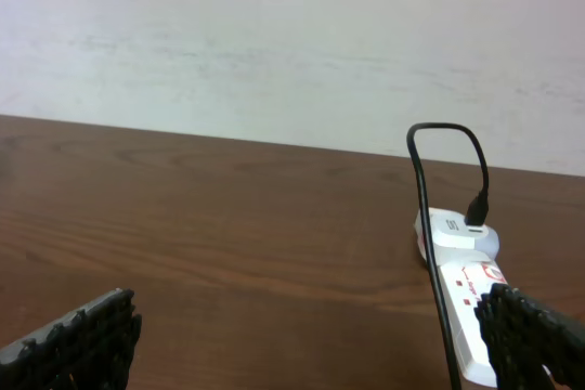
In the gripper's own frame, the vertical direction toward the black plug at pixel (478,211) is down.
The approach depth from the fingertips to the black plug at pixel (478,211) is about 22.4 centimetres.
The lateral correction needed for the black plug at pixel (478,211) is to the right.
